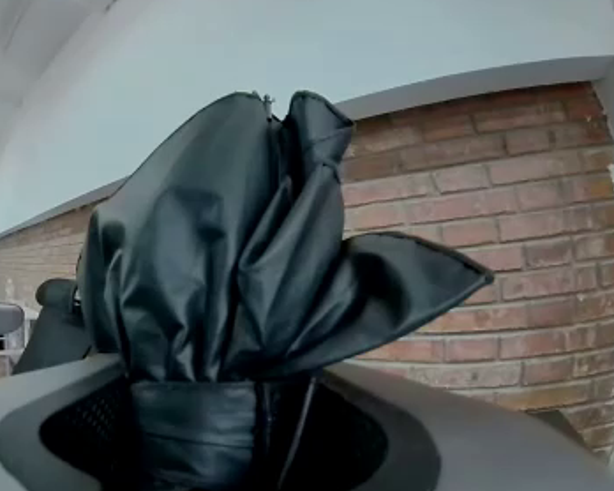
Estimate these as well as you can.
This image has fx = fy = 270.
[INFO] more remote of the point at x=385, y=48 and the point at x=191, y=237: The point at x=385, y=48
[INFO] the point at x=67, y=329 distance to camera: 786mm
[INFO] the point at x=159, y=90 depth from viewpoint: 698mm
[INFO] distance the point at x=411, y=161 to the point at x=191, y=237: 617mm
